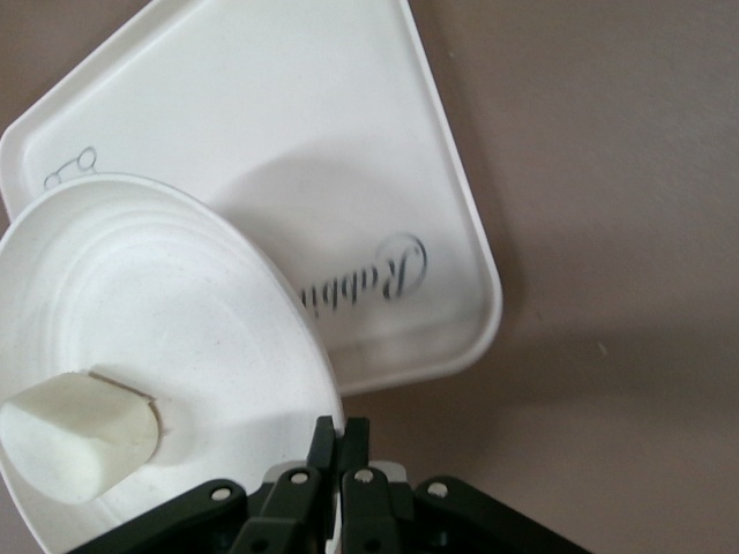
Tell me how far into the scene point (357,511) sits, measured from the camera. (Unit: m) Tell me briefly.
Answer: Judging by eye, point (357,511) is 0.099 m from the camera.
distance from camera to point (225,364) (m)? Tell me briefly.
Answer: The camera's distance to point (225,364) comes out to 0.180 m.
depth from camera for point (592,522)
(Unit: m) Tell me briefly.
Answer: Looking through the camera, point (592,522) is about 0.189 m away.
Distance of point (701,389) from the lens (m)? Tell me briefly.
Answer: The z-distance from the camera to point (701,389) is 0.166 m.
the depth at point (605,504) (m)? Tell me briefly.
Answer: The distance between the lens and point (605,504) is 0.186 m.
Depth of point (477,337) from the viewer (m)? Answer in a sentence.
Answer: In this image, the depth of point (477,337) is roughly 0.192 m.
depth of point (261,28)
(Unit: m) Tell me briefly.
Answer: Judging by eye, point (261,28) is 0.220 m from the camera.
Kindly provide the distance between point (261,28) and point (592,522). (Unit: m) Answer in a sentence.
Answer: The actual distance between point (261,28) and point (592,522) is close to 0.274 m.
